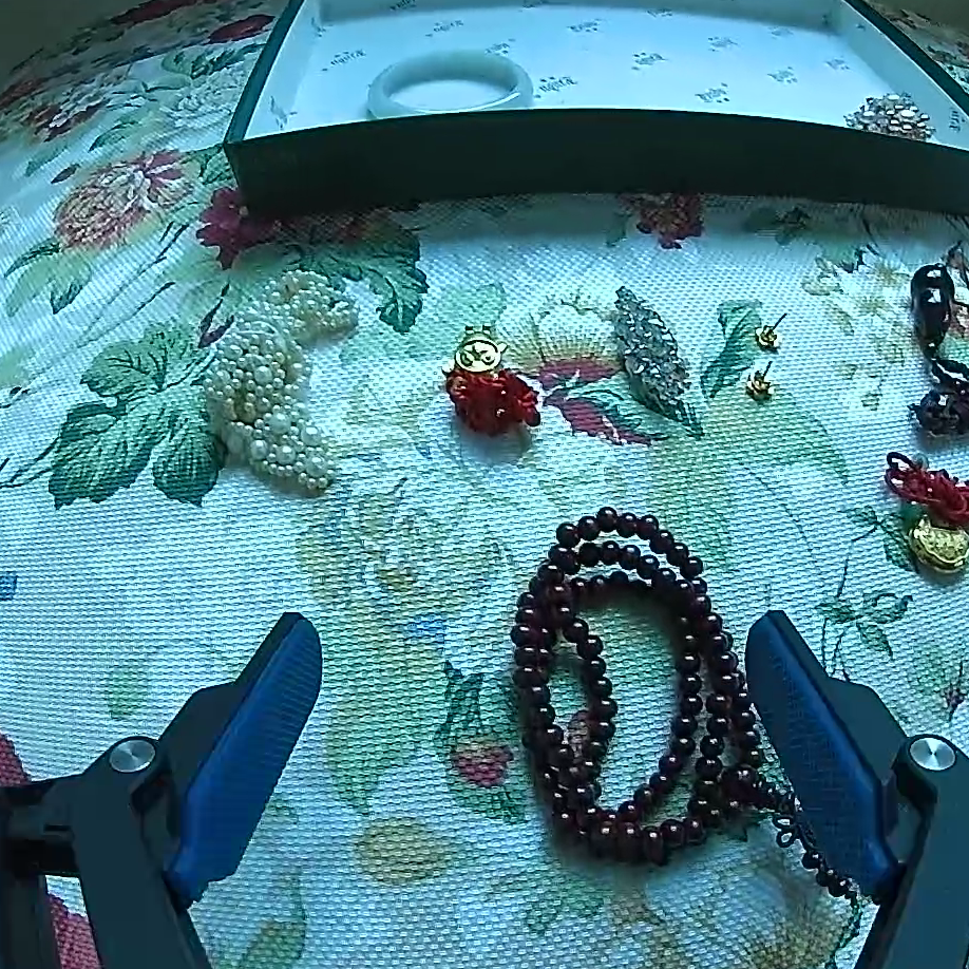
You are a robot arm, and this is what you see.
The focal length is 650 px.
The straight-line distance between the tray located at (672,75) and the small red charm located at (491,399) is 9in.
The camera is separated from the small red charm located at (491,399) by 6in.
Seen from the camera, the sparkly brooch located at (257,376) lies at a depth of 6in.
